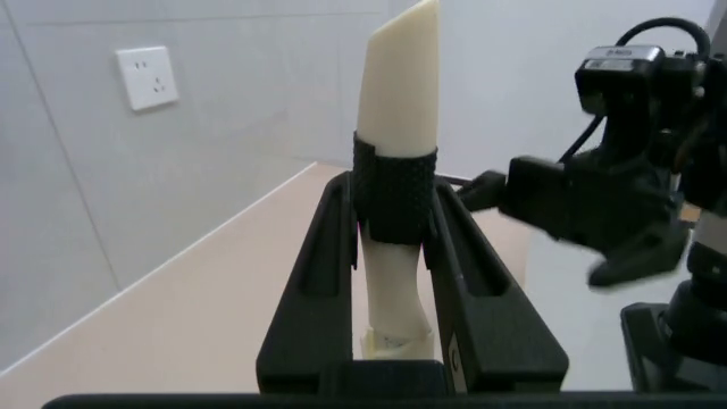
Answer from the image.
[request] Estimate the distance between the camera and the spot at (663, 356). No need to be exact.
[reply] 448 mm
